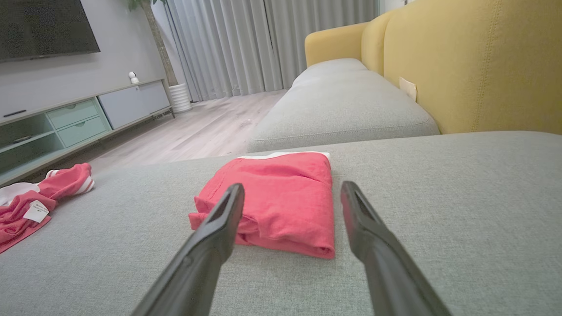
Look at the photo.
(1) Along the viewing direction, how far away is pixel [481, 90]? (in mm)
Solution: Around 511 millimeters.
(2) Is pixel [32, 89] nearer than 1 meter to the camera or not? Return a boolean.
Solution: False
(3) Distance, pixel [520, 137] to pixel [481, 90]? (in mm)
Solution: Around 173 millimeters.
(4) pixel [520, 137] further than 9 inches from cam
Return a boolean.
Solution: True
